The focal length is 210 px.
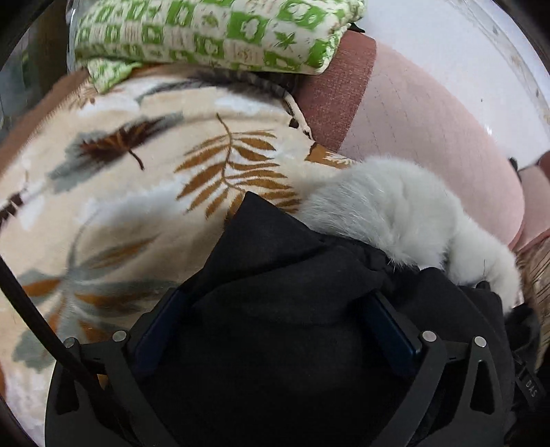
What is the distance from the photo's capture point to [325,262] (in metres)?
0.101

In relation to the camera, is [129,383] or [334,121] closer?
[129,383]

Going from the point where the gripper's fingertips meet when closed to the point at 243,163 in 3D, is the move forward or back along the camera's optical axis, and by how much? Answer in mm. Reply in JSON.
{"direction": "forward", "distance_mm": 70}

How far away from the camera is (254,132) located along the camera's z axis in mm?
231

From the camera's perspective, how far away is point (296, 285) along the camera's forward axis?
95mm

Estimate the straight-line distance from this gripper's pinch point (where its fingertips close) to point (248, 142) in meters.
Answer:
0.160

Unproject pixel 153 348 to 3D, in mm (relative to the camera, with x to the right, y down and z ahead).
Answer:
(-51, 50, 69)

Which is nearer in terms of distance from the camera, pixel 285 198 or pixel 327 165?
pixel 285 198

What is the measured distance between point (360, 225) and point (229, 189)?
0.113 metres

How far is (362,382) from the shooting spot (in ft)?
0.221

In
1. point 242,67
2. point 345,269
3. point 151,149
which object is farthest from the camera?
point 242,67

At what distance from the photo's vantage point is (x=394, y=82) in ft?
0.761

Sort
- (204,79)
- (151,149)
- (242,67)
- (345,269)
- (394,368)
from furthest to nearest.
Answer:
(204,79) > (242,67) > (151,149) > (345,269) > (394,368)

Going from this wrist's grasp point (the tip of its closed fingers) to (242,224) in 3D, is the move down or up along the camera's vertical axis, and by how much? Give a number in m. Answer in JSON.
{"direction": "up", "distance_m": 0.038}

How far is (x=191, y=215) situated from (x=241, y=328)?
9.8cm

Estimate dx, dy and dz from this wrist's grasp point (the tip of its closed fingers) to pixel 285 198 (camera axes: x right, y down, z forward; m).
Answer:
(0.011, -0.064, 0.068)

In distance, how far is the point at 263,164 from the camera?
21.1 centimetres

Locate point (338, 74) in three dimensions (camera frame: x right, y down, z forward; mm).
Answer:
(97, -232, 243)

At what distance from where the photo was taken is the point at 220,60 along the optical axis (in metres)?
0.202

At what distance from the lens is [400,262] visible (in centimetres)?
10.9

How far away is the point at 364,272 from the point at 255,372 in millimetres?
72

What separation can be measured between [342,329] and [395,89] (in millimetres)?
341

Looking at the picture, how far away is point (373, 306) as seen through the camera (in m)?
0.091

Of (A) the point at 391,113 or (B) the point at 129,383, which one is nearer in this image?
(B) the point at 129,383

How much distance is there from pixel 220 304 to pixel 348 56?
0.359 m

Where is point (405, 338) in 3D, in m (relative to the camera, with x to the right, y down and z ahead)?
(0.052, 0.043, 0.064)

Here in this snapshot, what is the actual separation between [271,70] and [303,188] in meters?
0.160
